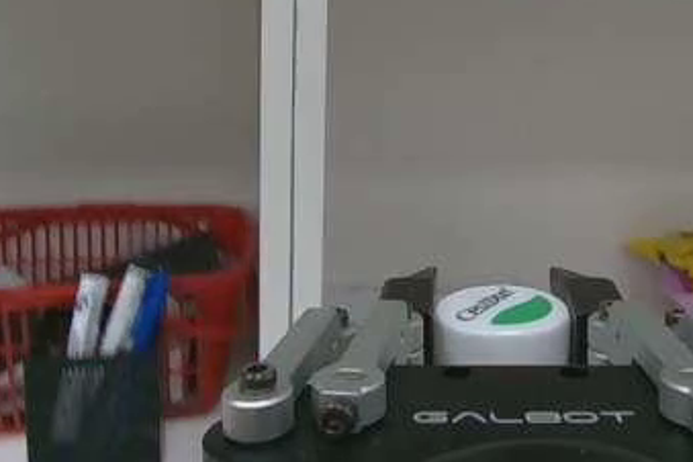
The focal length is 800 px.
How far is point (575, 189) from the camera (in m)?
0.805
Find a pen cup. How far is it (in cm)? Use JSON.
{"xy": [90, 407], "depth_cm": 45.6}
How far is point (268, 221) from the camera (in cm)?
48.9
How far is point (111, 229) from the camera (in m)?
0.688
